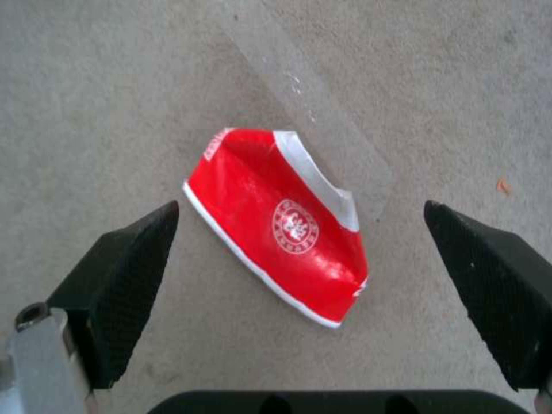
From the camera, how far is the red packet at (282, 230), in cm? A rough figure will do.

25 centimeters.

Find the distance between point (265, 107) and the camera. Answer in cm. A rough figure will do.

29 centimeters.

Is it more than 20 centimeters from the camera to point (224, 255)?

Yes.

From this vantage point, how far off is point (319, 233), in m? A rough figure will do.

0.24 meters.

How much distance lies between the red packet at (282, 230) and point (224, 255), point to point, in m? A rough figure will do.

0.06 meters.

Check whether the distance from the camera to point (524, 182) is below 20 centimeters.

No.

